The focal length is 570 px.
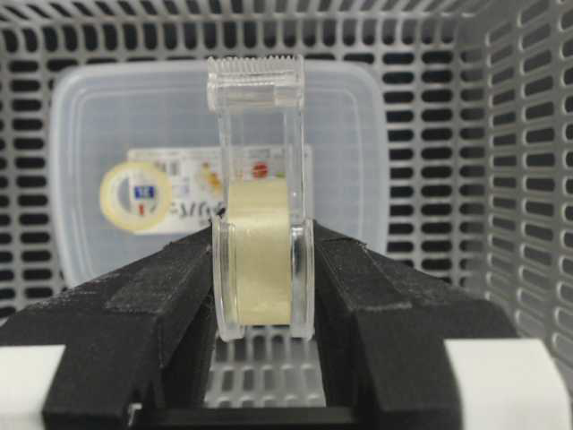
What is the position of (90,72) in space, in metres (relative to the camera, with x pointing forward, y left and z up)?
(0.347, 0.113, 0.085)

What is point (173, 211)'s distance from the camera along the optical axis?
0.358 metres

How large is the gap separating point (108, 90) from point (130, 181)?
0.058 meters

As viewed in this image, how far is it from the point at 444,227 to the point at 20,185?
12.96 inches

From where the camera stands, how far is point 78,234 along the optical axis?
356 millimetres

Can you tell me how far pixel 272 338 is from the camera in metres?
0.428

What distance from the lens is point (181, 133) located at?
354 mm

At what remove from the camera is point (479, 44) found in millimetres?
416

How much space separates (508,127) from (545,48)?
6.2cm

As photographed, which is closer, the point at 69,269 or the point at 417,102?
the point at 69,269

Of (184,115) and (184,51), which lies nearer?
(184,115)

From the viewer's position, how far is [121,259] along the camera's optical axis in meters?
0.361

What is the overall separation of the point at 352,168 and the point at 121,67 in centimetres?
15.5

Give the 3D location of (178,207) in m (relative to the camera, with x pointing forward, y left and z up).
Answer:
(0.358, 0.061, 0.002)

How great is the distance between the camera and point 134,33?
1.378 ft

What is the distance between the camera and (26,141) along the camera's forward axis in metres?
0.433
